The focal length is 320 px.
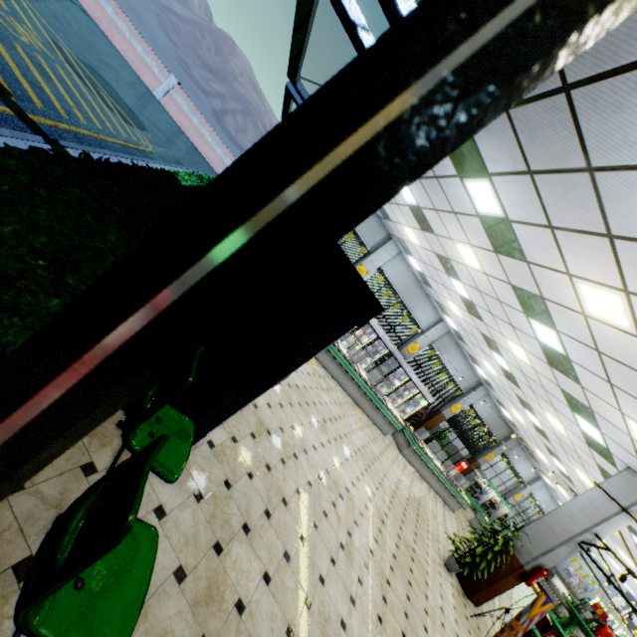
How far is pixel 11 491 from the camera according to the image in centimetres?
30

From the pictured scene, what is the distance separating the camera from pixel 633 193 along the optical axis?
321 centimetres

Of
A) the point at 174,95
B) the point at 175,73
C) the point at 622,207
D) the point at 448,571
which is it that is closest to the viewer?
the point at 622,207

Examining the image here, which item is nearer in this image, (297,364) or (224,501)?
(297,364)

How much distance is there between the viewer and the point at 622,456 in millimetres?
7617

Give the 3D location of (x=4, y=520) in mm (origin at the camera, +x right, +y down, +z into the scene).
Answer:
(-1652, 1060, 1676)

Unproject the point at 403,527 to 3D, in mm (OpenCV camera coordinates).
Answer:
(1893, 4639, 7086)

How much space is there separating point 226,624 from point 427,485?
494 inches

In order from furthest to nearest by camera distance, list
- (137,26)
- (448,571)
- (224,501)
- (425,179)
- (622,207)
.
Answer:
(137,26), (448,571), (425,179), (622,207), (224,501)

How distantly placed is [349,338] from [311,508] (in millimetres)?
10745

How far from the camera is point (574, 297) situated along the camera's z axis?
5180 mm

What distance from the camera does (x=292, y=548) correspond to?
11.4ft

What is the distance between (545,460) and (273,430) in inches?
700

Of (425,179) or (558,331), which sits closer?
(558,331)

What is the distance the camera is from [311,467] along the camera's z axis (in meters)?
5.08

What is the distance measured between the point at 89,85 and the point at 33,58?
7.65 feet

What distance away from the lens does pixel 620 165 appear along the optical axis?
314cm

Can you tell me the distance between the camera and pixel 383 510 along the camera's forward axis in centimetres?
668

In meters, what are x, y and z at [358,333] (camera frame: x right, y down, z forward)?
(1.87, 0.72, 14.77)

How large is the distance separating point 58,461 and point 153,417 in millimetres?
598

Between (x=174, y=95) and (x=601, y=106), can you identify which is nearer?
(x=601, y=106)

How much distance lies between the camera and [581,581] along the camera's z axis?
963 inches

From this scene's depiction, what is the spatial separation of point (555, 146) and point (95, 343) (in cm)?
488
